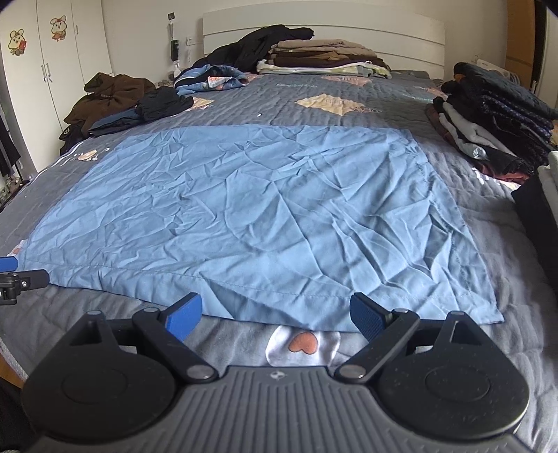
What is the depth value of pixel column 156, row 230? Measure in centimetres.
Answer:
32.3 centimetres
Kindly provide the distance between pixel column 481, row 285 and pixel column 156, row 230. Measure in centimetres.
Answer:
41.5 centimetres
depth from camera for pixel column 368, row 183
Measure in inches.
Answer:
15.3 inches
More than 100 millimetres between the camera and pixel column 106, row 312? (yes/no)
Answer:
Yes
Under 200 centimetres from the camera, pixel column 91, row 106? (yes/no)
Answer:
Yes
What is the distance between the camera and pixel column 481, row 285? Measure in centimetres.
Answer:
23.1 centimetres
